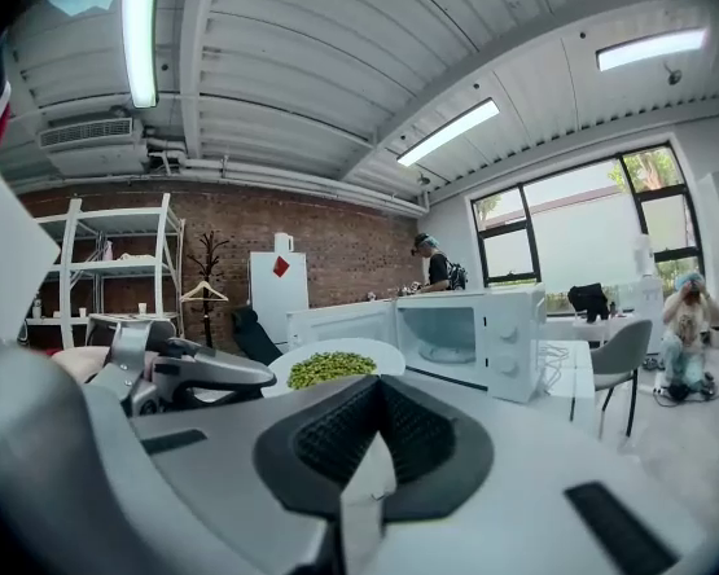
<question>The point at (380, 319): how much farther than the point at (512, 364)?</question>
<answer>The range offset of the point at (380, 319) beyond the point at (512, 364) is 28.3 centimeters.</answer>
<question>Is it the case that the point at (492, 383) lies farther from the camera than the point at (332, 257)? Return a boolean.</question>
<answer>False</answer>
<question>how far between the point at (492, 383) and the point at (332, 257)</question>
<answer>As the crow flies, the point at (492, 383) to the point at (332, 257) is 241.8 centimeters.</answer>
<question>Depth-wise, the point at (228, 176) or the point at (544, 377): which comes first?</question>
<answer>Of the point at (228, 176) and the point at (544, 377), the one in front from the camera's view is the point at (544, 377).</answer>
<question>Need depth of the point at (330, 184) from the camera.</question>
<answer>From the viewpoint of this photo, the point at (330, 184) is 219.8 centimeters away.</answer>
<question>Determine the distance from the point at (380, 319) to the point at (330, 184).</question>
<answer>In the real scene, the point at (380, 319) and the point at (330, 184) are separated by 214.7 centimeters, point to point.</answer>
<question>Length of the straight line joining the point at (512, 364) and the point at (544, 377)?</question>
<answer>The distance separating the point at (512, 364) and the point at (544, 377) is roughly 19.5 centimeters.</answer>
